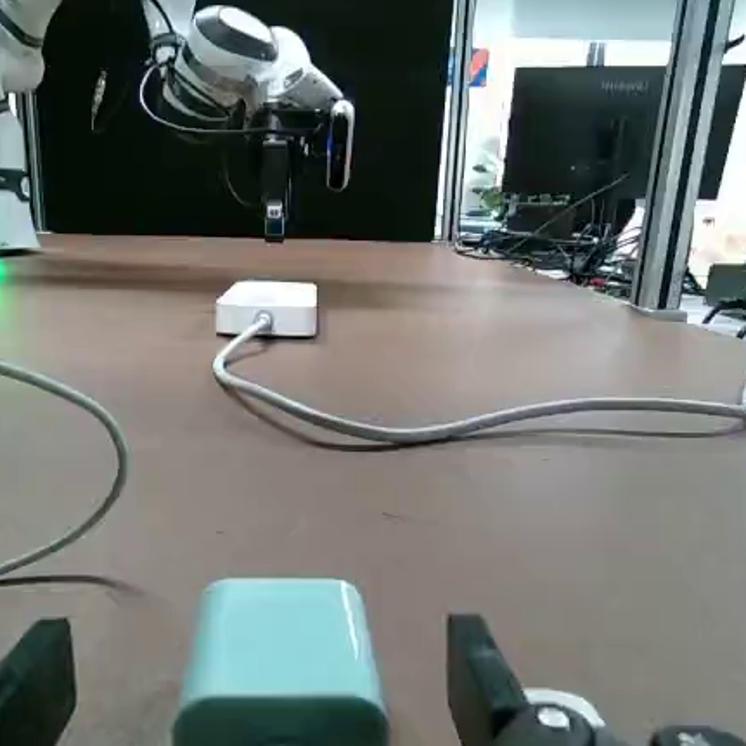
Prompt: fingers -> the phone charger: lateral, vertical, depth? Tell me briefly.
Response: Estimate: 0.002 meters to the right, 0.000 meters down and 0.018 meters back.

